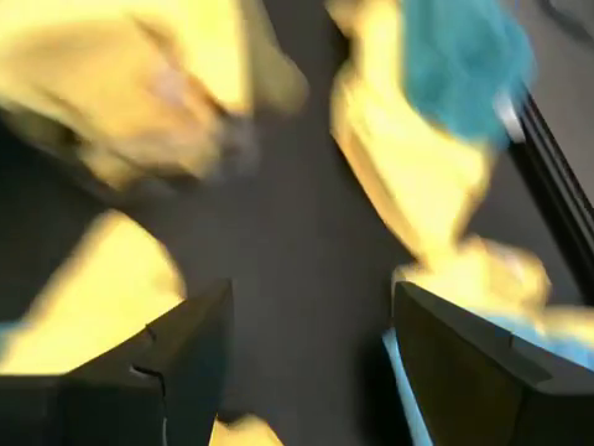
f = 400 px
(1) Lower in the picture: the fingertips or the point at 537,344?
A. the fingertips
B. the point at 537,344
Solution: B.
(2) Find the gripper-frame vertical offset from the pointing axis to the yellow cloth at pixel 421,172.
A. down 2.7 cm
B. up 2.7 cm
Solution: A.
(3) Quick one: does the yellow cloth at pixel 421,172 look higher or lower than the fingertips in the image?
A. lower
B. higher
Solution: B.
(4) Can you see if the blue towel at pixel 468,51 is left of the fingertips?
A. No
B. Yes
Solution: A.
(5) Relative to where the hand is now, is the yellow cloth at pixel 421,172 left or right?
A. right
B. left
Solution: A.
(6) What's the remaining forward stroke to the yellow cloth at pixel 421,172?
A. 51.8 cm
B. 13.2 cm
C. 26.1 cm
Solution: C.
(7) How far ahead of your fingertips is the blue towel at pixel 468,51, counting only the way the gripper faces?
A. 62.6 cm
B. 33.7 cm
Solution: B.
